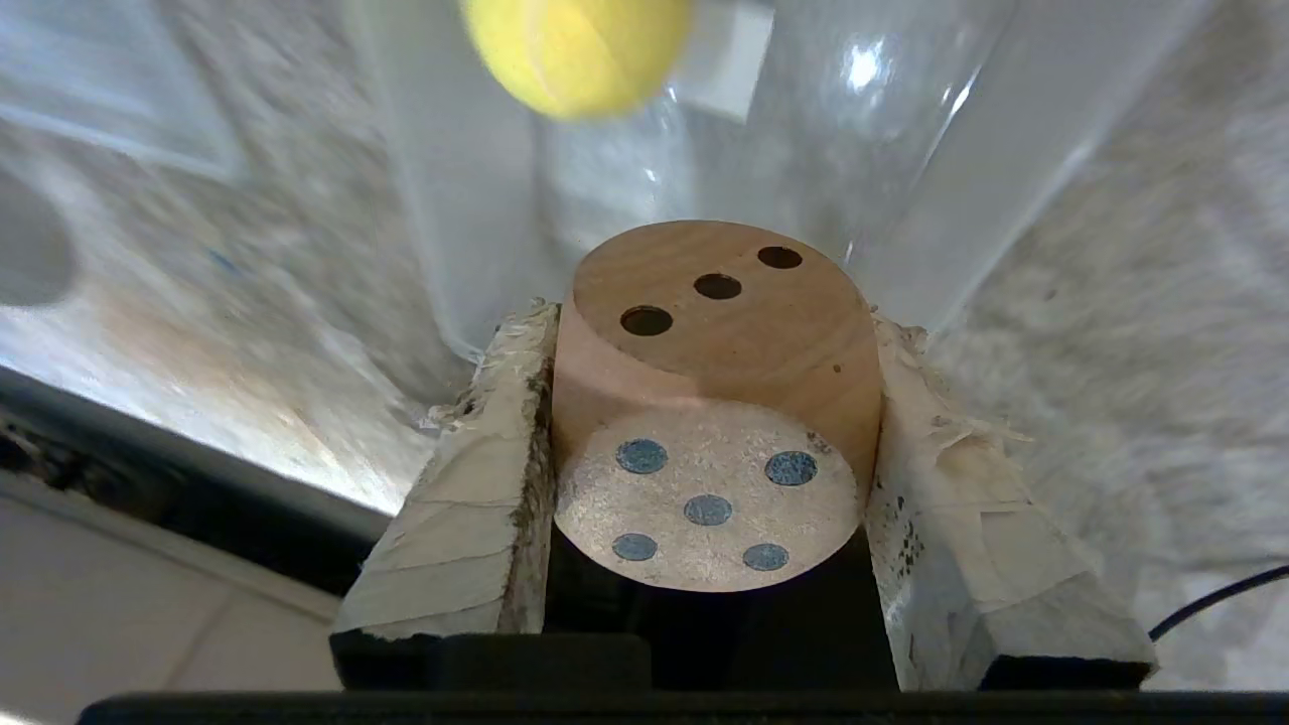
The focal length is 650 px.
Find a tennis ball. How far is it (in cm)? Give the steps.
Position in the image: (579, 53)
Endpoints: (482, 59), (676, 59)
Apparent span = 676 - 482 = 194 px
True span ≈ 5.6 cm
Distance = focal length × true span / apparent span = 650 × 5.6 / 194 = 18.8 cm
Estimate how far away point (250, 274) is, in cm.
50.3
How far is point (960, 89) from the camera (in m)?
0.217
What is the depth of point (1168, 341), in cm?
26.2
